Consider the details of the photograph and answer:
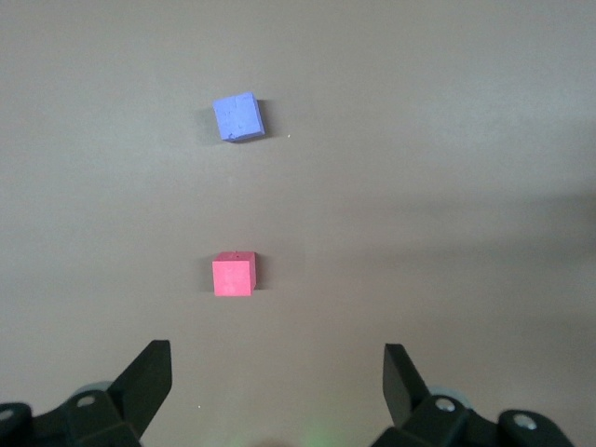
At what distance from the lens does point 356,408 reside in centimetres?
68.1

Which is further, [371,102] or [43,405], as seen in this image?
[43,405]

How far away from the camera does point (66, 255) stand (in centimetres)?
63.7

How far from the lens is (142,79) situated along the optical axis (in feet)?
1.921

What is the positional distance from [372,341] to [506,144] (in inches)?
16.14

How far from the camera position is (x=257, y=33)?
0.572m

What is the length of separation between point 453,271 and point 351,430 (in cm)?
36.2

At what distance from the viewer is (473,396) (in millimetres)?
673

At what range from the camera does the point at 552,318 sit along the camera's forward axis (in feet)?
2.120

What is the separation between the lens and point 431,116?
591mm

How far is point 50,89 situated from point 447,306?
771 millimetres

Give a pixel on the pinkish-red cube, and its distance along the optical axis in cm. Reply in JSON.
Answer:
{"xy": [234, 275], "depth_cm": 58.1}

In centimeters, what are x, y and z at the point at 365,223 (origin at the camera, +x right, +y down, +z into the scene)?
(11.1, -0.8, 62.2)

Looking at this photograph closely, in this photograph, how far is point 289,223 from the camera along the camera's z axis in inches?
24.53

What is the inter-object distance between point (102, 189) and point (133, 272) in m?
0.153

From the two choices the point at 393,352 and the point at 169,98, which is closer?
the point at 393,352

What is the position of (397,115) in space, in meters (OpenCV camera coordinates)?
(0.158, -0.183, 0.591)

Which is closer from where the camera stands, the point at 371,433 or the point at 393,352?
the point at 393,352
